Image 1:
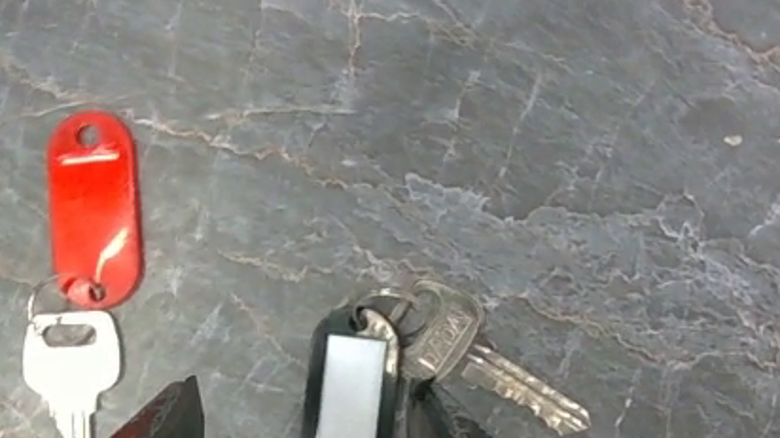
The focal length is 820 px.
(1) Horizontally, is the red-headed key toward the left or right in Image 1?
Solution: left
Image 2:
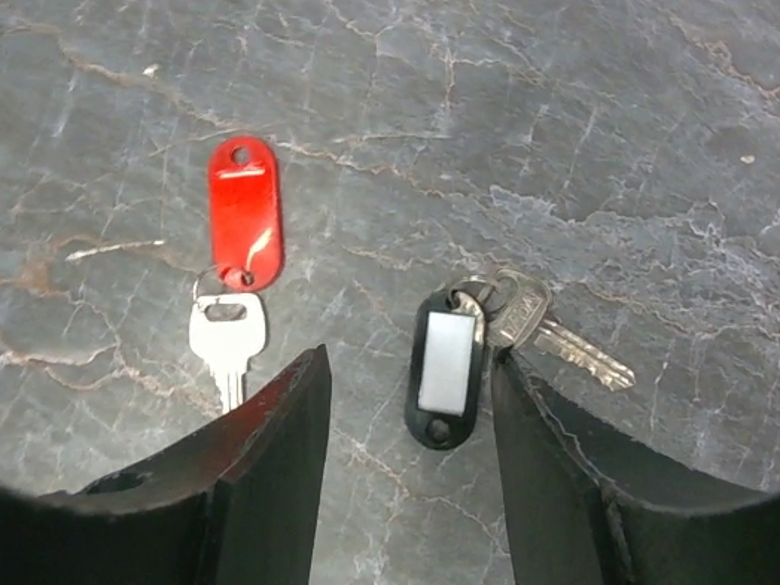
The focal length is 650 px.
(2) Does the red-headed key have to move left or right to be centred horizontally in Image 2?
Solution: right
